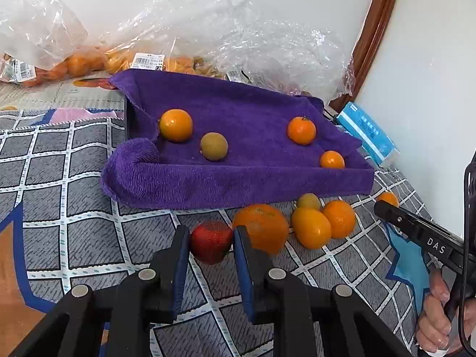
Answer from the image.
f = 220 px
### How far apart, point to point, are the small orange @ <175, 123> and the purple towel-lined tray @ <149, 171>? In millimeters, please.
83 millimeters

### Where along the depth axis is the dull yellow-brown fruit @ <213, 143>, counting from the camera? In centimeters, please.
20.8 centimeters

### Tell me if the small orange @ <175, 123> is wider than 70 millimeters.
no

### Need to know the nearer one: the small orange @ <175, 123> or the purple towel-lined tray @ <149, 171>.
the purple towel-lined tray

